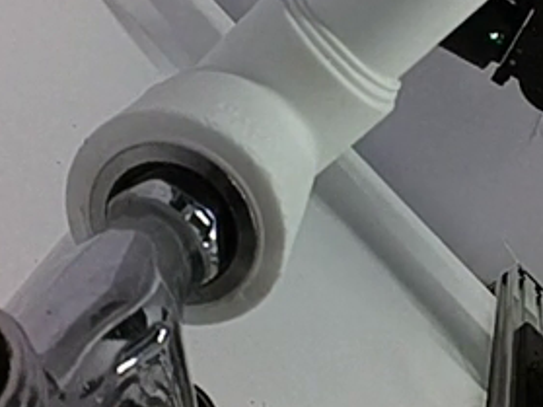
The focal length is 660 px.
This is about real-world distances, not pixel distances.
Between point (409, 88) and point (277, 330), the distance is thirty-five centimetres.
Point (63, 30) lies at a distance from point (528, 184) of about forty-seven centimetres.
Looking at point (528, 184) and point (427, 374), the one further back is point (528, 184).
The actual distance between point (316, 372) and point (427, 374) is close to twelve centimetres.
